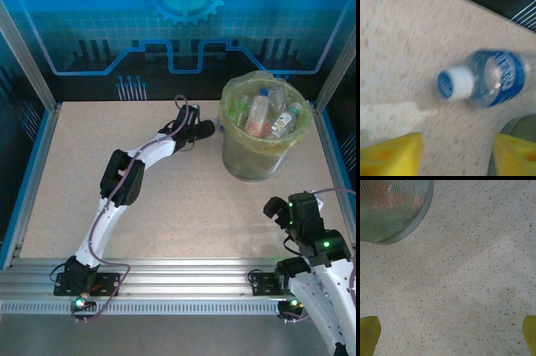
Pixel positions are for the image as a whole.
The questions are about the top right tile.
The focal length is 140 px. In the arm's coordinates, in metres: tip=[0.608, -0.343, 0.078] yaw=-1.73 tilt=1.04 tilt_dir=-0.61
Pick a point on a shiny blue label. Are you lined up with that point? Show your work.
Shiny blue label: pixel (509, 73)
Spot straight below the gripper: (423, 142)
Gap right in the picture ≈ 0.051 m
Gap up in the picture ≈ 0.061 m
Picture right, in the arm's axes = (cos(yaw), sin(yaw)) = (cos(-1.73), sin(-1.73)) = (-0.159, -0.987)
Picture up, in the arm's axes = (-sin(yaw), cos(yaw)) = (0.987, -0.159)
Move = gap right × picture right + gap up × picture up = 0.051 × (-0.159, -0.987) + 0.061 × (0.987, -0.159) = (0.052, -0.060) m
Goal = tip + move = (0.608, -0.343) + (0.052, -0.060) = (0.660, -0.403) m
Length of the move = √(0.052² + (-0.060)²) = 0.079 m
Lined up (within 0.02 m)? 0.079 ≥ 0.02, so no
